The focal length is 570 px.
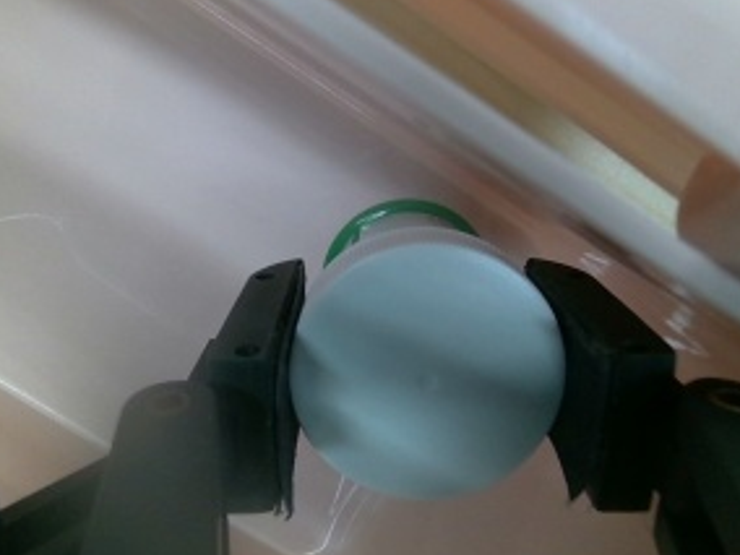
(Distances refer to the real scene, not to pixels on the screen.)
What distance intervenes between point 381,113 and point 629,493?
124 millimetres

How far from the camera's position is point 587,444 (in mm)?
77

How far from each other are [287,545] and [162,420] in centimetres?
16.5

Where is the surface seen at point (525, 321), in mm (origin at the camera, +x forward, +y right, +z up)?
(81, 22, -6)

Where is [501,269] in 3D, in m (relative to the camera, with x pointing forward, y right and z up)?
(0.080, 0.019, 0.001)

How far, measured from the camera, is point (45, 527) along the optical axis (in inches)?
2.36

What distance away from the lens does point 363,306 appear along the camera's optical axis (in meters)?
0.08

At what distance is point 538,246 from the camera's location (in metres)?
0.18

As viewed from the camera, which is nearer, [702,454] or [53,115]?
[702,454]

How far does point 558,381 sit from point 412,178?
4.00 inches

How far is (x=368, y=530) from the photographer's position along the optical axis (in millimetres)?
208

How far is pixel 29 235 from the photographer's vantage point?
182 mm

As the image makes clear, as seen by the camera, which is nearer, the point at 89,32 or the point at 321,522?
the point at 89,32

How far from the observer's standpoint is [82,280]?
0.607 feet

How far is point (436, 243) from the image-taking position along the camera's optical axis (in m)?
0.08

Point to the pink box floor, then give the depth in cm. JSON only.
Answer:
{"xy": [71, 194], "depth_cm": 17.8}

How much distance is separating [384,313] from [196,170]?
11.6cm

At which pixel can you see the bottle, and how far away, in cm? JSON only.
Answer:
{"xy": [426, 389], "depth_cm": 8.2}
